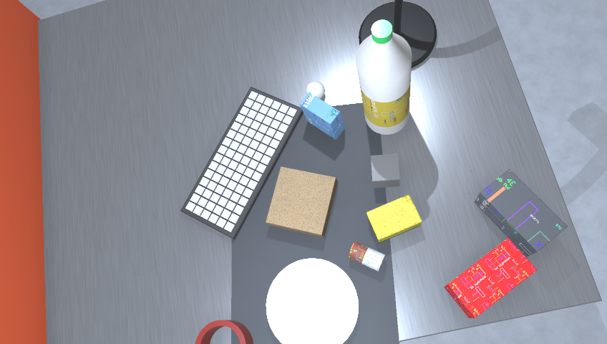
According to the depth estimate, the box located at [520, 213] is 0.831 meters from the camera.
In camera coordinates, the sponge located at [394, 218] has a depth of 0.901 meters.
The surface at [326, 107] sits 0.936 meters from the camera.
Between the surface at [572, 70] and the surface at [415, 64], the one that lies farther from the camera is the surface at [572, 70].
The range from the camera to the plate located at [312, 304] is 0.920 meters.
